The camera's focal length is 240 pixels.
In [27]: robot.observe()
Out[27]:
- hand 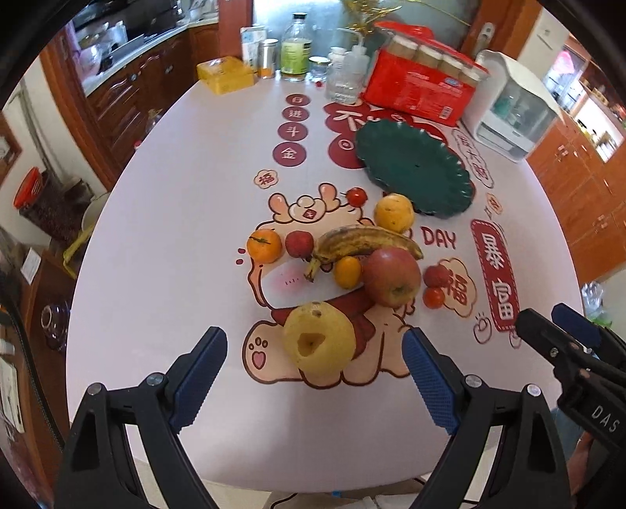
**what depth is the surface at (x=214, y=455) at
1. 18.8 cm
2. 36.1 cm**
1

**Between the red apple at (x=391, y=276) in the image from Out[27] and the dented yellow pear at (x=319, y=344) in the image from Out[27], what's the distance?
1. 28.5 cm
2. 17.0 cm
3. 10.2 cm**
3

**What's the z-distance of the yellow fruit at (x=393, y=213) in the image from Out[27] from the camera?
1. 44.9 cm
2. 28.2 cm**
2

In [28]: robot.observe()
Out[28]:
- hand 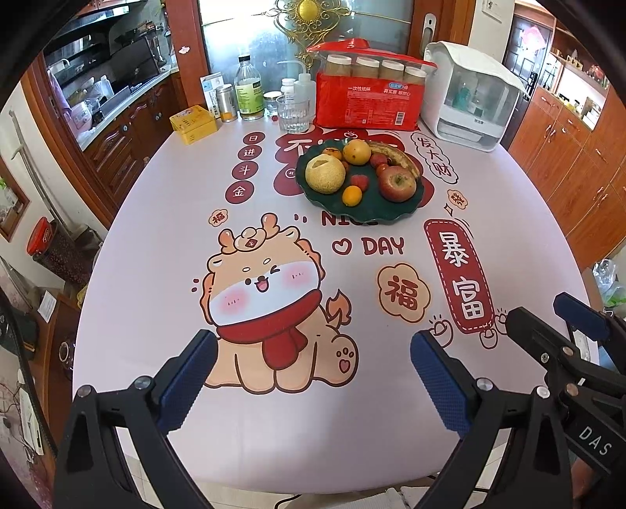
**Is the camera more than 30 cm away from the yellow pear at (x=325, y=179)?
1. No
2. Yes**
2

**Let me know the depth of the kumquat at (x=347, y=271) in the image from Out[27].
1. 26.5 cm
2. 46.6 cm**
1

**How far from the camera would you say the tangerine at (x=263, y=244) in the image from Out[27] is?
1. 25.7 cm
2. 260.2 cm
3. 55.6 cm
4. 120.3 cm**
1

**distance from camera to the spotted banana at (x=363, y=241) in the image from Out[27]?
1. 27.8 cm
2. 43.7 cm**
1

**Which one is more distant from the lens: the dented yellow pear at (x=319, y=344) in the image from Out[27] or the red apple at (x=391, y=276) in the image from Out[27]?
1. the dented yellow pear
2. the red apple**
2

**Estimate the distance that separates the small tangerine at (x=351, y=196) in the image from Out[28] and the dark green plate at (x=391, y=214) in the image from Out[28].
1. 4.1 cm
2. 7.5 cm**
2

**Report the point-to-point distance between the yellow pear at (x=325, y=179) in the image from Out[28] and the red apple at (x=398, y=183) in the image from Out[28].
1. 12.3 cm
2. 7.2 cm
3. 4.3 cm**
1

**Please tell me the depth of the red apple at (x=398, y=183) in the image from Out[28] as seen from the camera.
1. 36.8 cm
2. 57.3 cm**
1

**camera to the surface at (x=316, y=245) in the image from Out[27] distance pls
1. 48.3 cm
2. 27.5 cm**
2

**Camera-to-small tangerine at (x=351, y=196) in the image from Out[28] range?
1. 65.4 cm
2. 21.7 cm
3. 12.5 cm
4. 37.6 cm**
4

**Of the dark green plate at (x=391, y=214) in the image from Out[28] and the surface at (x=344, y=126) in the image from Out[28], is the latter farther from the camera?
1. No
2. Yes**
2

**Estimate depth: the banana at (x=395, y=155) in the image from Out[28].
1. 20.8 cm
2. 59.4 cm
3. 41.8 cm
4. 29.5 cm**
3

